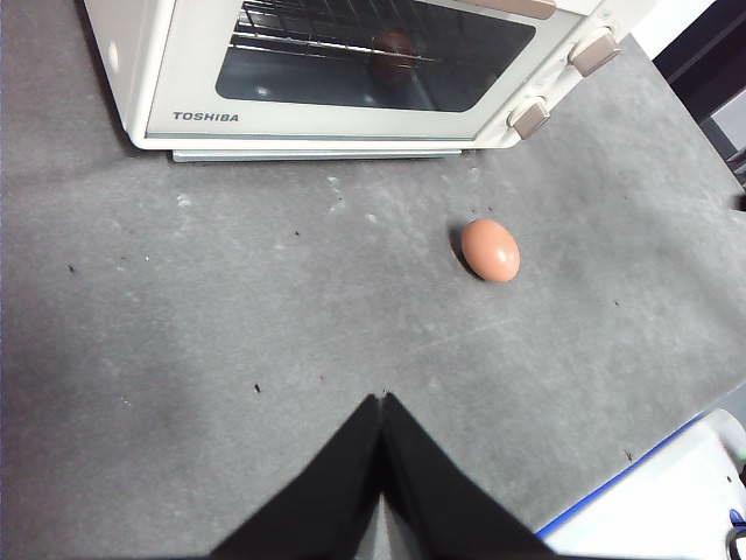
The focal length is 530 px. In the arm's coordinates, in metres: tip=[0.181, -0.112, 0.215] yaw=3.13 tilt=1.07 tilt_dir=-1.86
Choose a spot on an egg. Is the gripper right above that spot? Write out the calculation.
Egg: at (490, 247)
Spot straight below the gripper: (210, 557)
Offset right in the image ≈ 0.182 m
Offset up in the image ≈ 0.242 m
Image right, in the arm's axes = (cos(yaw), sin(yaw)) = (cos(3.13), sin(3.13)) = (-1.000, 0.012)
Image up, in the arm's axes = (-sin(yaw), cos(yaw)) = (-0.012, -1.000)
Move = offset right · image right + offset up · image up = 0.182 · (-1.000, 0.012) + 0.242 · (-0.012, -1.000) = (-0.185, -0.240) m
Target = tip + move = (0.181, -0.112) + (-0.185, -0.240) = (-0.004, -0.352) m
Length of the move = √((-0.185)² + (-0.240)²) = 0.303 m
Lined up (within 0.02 m)? 0.303 ≥ 0.02, so no
